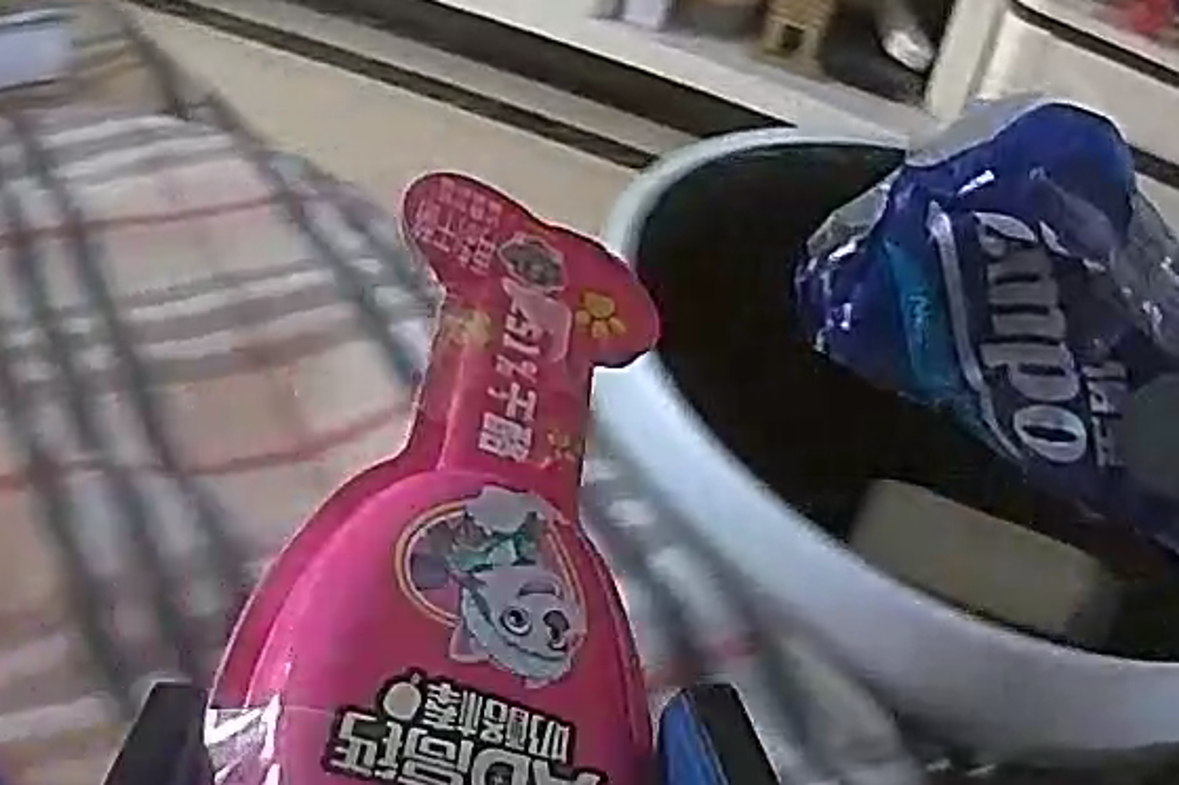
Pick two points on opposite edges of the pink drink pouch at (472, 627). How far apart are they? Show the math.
True size ≈ 3.8 cm
Edge pixels: (236, 627), (630, 627)
Size in pixels = 630 − 236 = 394 px
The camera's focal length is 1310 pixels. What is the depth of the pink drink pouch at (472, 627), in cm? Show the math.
Distance = focal length × true size ÷ size in pixels = 1310 × 3.8 ÷ 394 = 12.6 cm
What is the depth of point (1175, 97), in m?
1.157
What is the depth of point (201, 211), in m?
0.304
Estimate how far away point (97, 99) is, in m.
0.344
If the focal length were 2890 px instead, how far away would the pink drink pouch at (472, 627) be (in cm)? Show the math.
Distance = focal length × true size ÷ size in pixels = 2890 × 3.8 ÷ 394 = 27.9 cm
